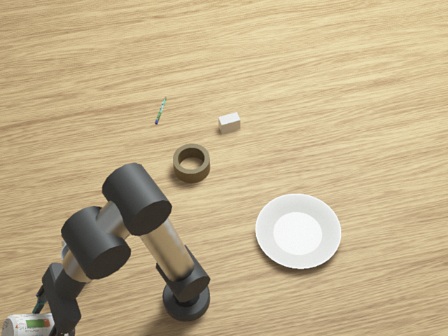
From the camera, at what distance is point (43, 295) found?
1265 mm

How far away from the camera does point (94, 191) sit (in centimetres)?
180.7

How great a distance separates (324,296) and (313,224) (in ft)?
0.68

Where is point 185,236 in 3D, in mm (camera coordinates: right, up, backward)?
(-102, -182, -1722)

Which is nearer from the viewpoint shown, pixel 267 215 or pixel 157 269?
pixel 157 269

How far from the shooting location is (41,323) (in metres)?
1.26

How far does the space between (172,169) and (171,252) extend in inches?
22.41

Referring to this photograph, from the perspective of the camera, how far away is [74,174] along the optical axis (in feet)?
6.04

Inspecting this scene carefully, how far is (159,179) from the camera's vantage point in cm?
182.7

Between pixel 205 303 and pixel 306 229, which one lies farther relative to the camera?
pixel 306 229

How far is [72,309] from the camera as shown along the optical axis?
1.19 metres

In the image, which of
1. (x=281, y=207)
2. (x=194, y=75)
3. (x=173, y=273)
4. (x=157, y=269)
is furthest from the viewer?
(x=194, y=75)

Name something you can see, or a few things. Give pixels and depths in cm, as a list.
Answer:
- plate (298, 231): 172.2 cm

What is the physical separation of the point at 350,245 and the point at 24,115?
1045 mm

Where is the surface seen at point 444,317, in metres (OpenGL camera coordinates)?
(0.543, -0.367, -1.584)

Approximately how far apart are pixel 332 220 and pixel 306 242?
0.307 ft

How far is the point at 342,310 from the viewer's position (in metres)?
1.60

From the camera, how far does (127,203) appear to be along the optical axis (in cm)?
110.6
